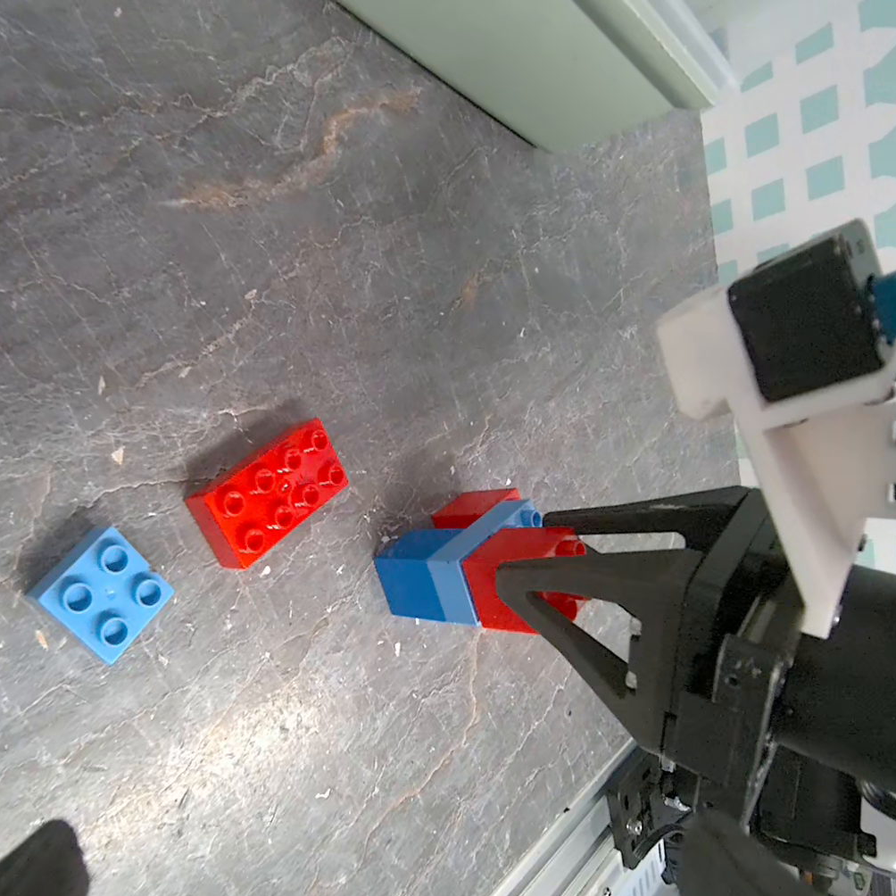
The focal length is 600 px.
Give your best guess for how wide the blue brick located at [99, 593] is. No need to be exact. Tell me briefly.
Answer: 3 centimetres wide.
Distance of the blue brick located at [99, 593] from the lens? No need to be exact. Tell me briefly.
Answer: Maybe 20 centimetres.
